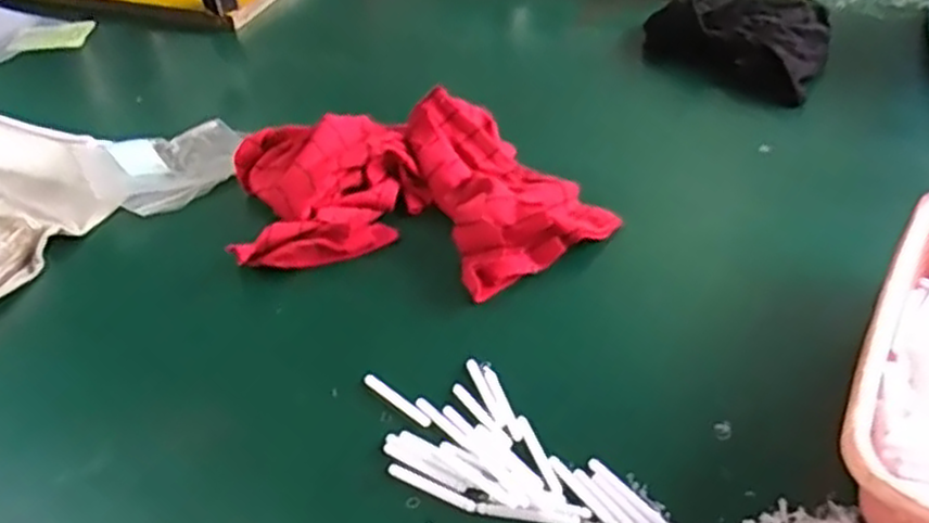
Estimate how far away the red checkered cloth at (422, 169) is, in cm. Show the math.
Edges: (233, 159), (621, 221)
Actual size ≈ 32.4 cm
Size in the image = √((621 − 233)² + (221 − 159)²) = 393 px
Focal length ≈ 800 px
Depth = focal length × actual size / size in the image = 800 × 32.4 / 393 = 66.0 cm
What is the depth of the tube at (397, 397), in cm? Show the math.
Edges: (364, 376), (430, 425)
Actual size ≈ 5.4 cm
Size in the image = √((430 − 364)² + (425 − 376)²) = 82 px
Depth = focal length × actual size / size in the image = 800 × 5.4 / 82 = 52.7 cm
